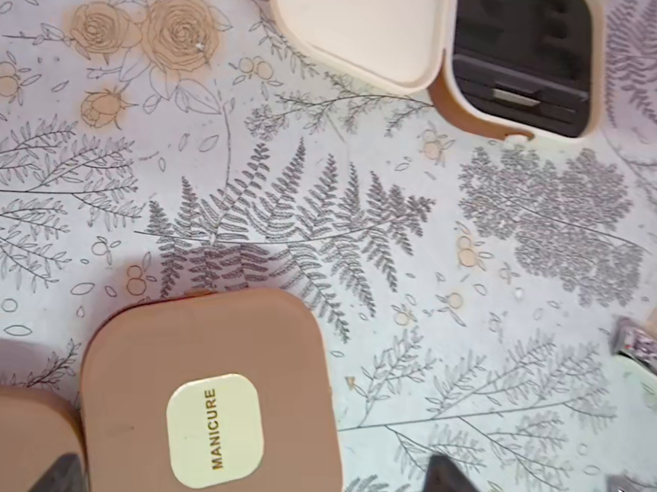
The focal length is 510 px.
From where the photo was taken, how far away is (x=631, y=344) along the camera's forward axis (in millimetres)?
313

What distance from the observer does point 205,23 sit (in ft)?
0.811

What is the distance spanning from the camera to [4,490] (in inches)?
7.38

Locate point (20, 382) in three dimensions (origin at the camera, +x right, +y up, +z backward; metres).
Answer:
(-0.133, -0.055, -0.211)

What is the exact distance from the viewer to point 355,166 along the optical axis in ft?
0.890

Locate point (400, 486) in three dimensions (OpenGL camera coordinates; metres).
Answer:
(0.032, -0.107, -0.268)

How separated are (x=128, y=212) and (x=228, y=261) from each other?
52 mm

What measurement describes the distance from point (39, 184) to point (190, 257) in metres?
0.076

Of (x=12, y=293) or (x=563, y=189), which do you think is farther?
(x=563, y=189)

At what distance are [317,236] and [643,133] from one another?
0.737 feet

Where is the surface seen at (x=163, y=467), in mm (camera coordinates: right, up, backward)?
(-67, -82, -208)

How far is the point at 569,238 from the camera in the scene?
314 millimetres

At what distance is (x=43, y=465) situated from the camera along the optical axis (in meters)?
0.192

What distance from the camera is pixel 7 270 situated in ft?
0.689

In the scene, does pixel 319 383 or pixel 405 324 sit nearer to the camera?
pixel 319 383

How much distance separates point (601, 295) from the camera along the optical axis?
1.047ft

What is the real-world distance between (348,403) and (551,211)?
156 mm

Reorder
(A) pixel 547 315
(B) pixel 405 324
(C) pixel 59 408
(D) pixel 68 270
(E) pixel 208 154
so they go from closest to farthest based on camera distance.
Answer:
(C) pixel 59 408 < (D) pixel 68 270 < (E) pixel 208 154 < (B) pixel 405 324 < (A) pixel 547 315

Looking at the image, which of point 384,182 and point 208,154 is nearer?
point 208,154

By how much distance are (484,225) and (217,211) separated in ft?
0.485

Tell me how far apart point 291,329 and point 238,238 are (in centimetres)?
5.0

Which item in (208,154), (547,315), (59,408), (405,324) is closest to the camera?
(59,408)

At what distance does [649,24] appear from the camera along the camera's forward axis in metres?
0.353
